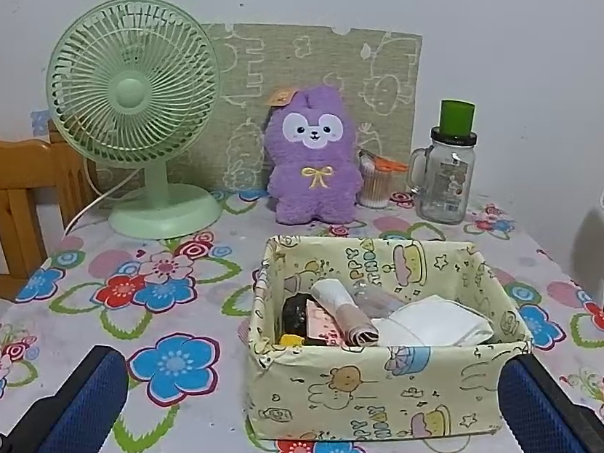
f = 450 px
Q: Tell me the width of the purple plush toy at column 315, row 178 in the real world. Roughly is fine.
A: 12 centimeters
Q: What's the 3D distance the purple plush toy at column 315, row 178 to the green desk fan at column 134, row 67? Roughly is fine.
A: 29 centimeters
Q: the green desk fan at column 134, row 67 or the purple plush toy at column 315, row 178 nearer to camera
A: The green desk fan
